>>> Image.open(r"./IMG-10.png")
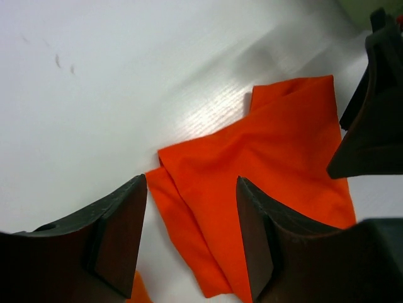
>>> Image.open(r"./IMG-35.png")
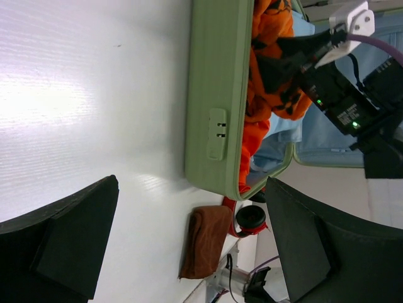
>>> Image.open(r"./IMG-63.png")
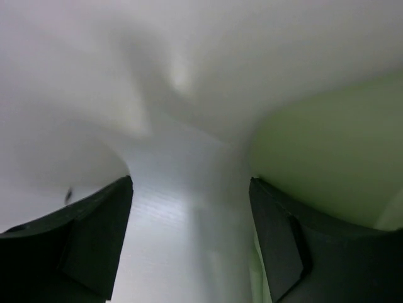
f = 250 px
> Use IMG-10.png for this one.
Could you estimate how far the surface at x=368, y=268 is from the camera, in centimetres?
3.9
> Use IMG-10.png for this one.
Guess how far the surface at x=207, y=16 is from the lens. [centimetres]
28.3
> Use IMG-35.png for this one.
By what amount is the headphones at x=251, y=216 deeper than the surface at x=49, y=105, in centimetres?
49.9
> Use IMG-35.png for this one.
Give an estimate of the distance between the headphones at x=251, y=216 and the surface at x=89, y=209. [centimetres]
69.3
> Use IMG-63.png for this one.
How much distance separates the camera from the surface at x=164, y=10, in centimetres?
11.8
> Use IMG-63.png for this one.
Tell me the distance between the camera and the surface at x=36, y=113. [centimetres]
11.5
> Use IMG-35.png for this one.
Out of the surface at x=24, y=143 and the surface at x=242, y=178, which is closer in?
surface at x=24, y=143
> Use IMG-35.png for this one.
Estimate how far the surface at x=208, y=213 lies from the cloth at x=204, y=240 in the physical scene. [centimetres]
5.8
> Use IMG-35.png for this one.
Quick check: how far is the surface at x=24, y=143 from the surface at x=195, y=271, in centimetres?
41.4
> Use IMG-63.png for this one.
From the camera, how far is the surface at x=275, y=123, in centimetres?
15.5
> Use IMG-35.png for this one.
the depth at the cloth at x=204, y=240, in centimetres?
53.6
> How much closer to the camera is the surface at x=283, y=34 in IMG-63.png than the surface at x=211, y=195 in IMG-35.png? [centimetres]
45.2
